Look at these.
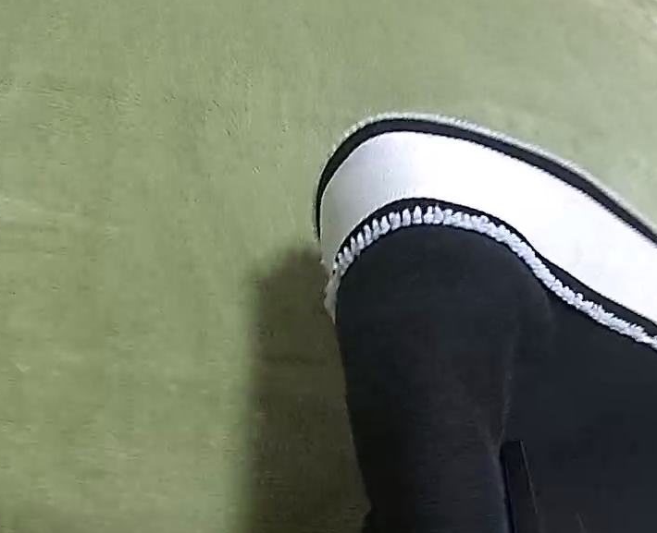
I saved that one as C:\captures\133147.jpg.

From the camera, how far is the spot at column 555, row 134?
32.2 centimetres.

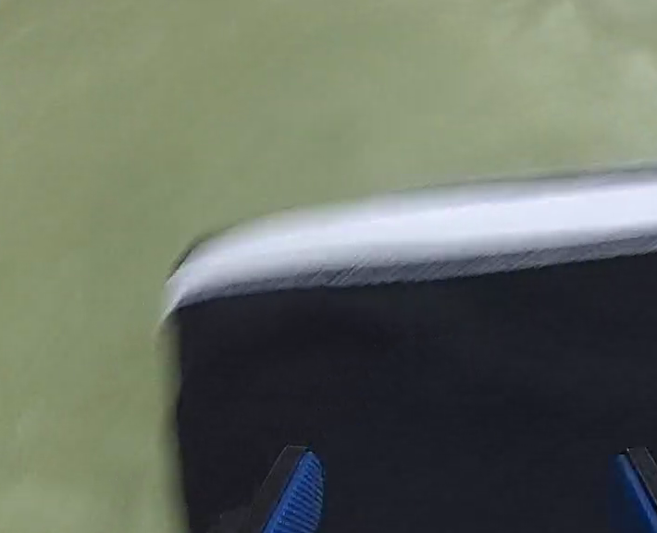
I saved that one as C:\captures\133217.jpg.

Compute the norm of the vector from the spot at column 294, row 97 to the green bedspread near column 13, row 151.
Looks like 24.0 centimetres.

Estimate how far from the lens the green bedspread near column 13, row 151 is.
It's 41.5 centimetres away.

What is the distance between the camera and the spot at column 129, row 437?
Around 25.9 centimetres.

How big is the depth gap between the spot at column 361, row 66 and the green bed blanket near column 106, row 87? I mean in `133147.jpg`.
The spot at column 361, row 66 is 6.9 centimetres farther back.

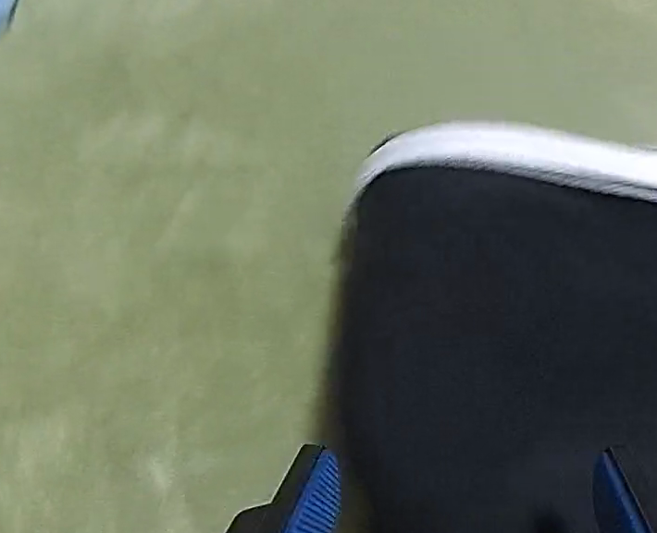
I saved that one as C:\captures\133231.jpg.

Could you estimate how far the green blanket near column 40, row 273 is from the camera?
Depth: 25.2 centimetres.

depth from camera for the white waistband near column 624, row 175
That's 21.9 centimetres.

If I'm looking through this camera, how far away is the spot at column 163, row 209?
Roughly 28.1 centimetres from the viewpoint.

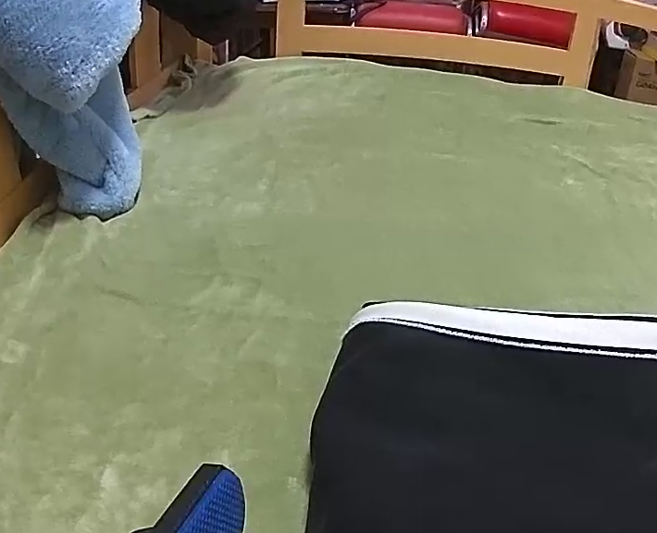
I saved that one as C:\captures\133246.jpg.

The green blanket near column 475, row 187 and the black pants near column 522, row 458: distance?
I'd say 50.8 centimetres.

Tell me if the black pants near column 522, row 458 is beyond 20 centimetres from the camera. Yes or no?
yes

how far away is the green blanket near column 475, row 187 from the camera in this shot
78.7 centimetres, roughly.

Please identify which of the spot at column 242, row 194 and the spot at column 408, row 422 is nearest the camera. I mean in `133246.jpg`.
The spot at column 408, row 422 is closest.

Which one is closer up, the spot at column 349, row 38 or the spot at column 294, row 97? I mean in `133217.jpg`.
The closer one is the spot at column 294, row 97.

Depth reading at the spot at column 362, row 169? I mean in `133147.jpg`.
15.3 centimetres, roughly.

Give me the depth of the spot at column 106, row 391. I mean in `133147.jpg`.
I'd say 15.2 centimetres.

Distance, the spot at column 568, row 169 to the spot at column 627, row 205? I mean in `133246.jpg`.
approx 12.4 centimetres

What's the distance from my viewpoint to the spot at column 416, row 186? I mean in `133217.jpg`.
The spot at column 416, row 186 sits about 37.6 centimetres away.

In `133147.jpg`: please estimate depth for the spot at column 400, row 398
Around 9.9 centimetres.

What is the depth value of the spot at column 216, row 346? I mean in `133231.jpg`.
23.1 centimetres, roughly.

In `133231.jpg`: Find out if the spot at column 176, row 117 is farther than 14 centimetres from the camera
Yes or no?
yes

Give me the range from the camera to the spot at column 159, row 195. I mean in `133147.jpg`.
19.6 centimetres from the camera.

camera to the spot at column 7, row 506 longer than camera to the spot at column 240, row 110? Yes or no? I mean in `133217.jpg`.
no

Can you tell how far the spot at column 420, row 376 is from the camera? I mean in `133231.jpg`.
17.0 centimetres, roughly.

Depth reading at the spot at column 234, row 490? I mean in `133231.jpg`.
19.2 centimetres, roughly.

